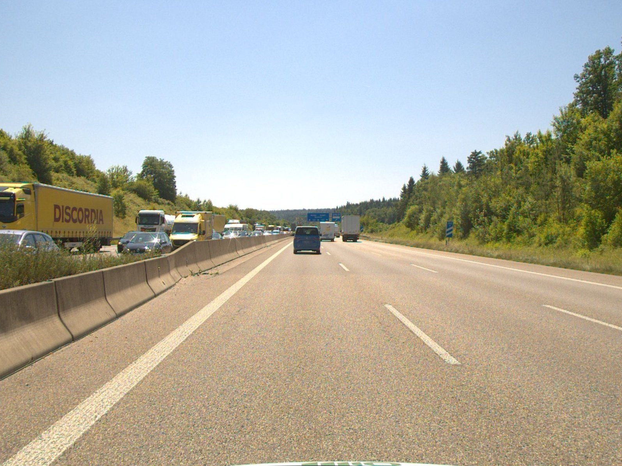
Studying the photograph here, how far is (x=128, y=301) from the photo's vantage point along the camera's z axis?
469 inches

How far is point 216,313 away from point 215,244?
17.6 m

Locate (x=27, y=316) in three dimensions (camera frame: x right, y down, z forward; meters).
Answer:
(-3.36, 0.94, 7.50)

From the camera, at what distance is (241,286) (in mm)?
17310

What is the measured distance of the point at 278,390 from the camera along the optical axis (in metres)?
6.06

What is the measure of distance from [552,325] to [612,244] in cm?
2626

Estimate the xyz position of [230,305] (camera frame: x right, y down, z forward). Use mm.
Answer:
(-1624, 1408, 12725)

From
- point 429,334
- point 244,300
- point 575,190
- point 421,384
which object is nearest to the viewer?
point 421,384

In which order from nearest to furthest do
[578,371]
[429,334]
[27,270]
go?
[578,371], [27,270], [429,334]

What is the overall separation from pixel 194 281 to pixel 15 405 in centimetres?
1334

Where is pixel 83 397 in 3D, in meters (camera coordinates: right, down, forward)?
(-2.08, 1.43, 5.77)

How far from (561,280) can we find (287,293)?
9143mm

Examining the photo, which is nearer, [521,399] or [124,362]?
[521,399]

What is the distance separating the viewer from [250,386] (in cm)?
627

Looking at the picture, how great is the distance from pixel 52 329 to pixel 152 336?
141cm

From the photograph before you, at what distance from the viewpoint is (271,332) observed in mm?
9471

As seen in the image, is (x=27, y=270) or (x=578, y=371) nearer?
(x=578, y=371)

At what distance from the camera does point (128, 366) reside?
716 cm

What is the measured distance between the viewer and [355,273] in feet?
73.8

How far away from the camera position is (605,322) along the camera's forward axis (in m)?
10.6

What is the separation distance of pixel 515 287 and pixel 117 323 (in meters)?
11.2

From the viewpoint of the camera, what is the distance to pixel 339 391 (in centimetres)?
590

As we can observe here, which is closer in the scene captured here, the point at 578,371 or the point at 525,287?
the point at 578,371
